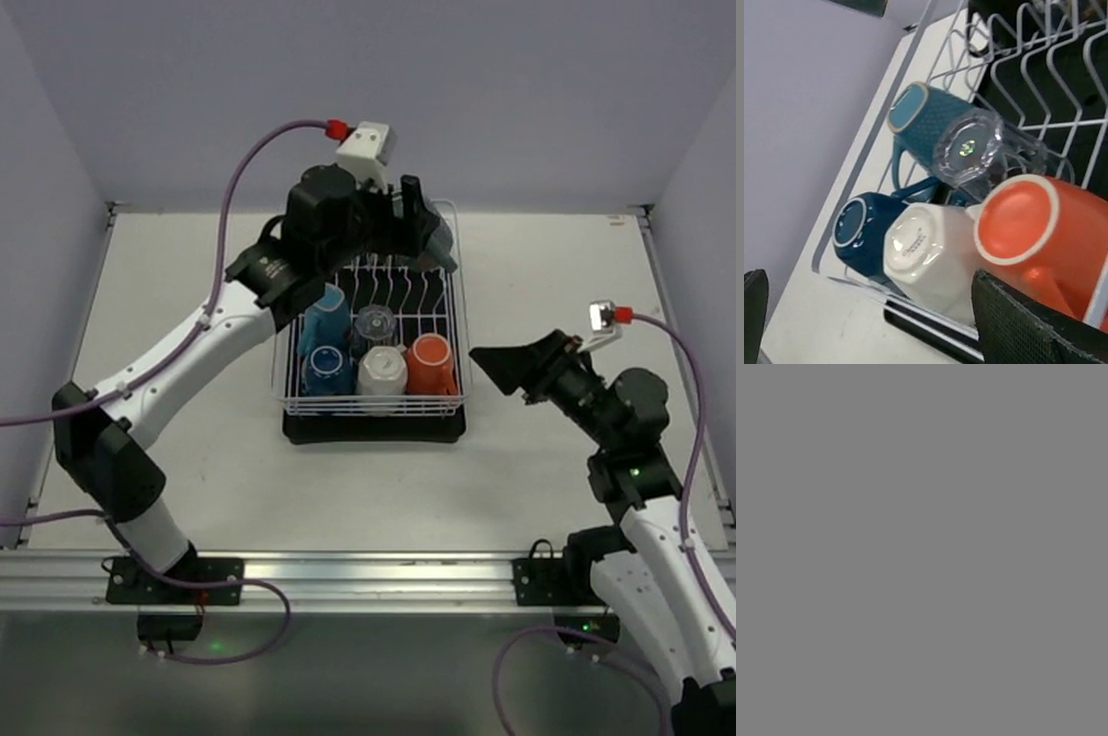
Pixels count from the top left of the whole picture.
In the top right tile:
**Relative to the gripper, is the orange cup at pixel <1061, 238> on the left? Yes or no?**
No.

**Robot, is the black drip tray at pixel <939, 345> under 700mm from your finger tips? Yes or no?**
Yes.

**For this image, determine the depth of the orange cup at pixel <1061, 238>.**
~222mm.

